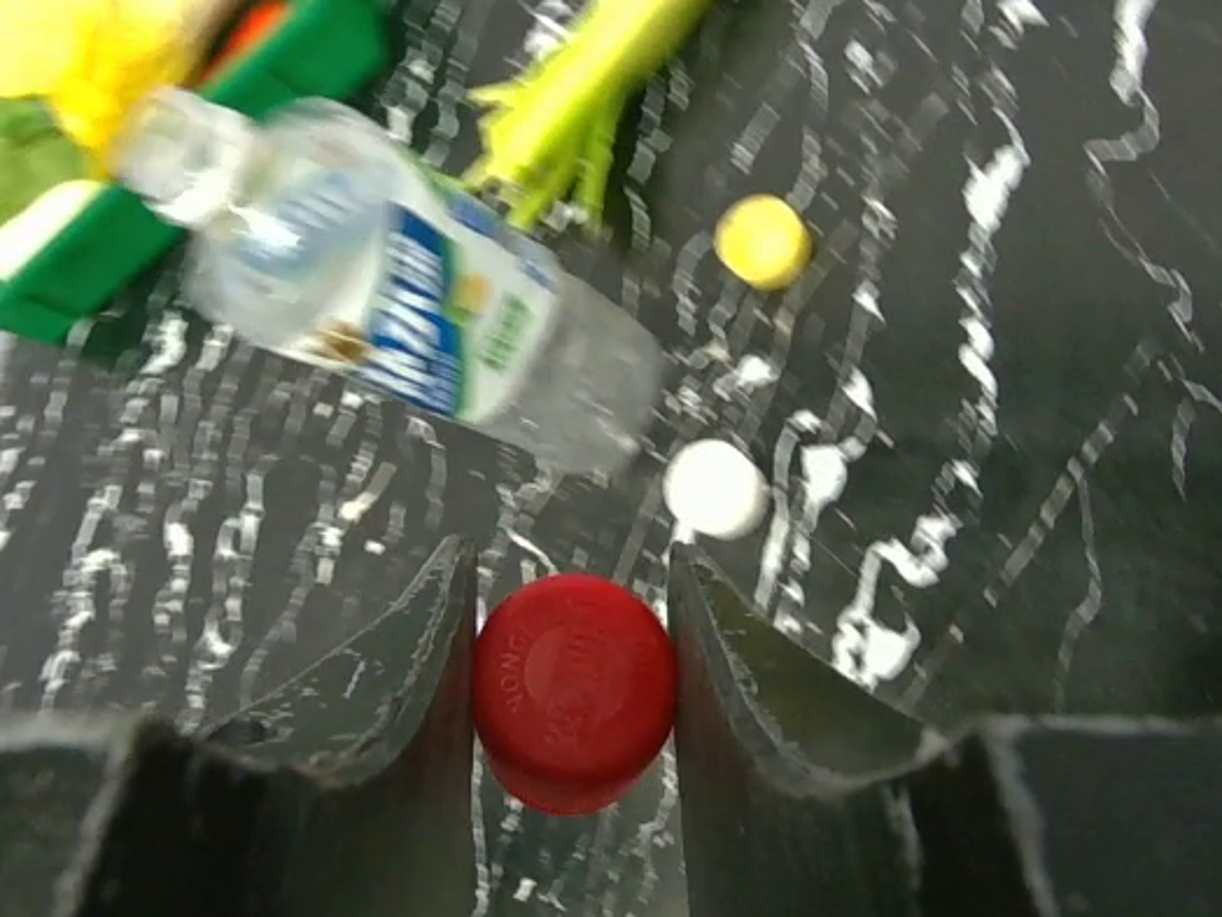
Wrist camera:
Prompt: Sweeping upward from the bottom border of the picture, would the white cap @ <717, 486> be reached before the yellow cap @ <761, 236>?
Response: yes

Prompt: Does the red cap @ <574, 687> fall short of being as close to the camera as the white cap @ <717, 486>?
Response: no

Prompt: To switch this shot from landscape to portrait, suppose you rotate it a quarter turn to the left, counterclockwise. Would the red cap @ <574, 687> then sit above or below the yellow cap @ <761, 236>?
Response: below

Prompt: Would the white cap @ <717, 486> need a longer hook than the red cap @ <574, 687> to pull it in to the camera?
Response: yes

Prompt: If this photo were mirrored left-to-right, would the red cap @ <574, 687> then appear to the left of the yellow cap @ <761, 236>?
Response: no

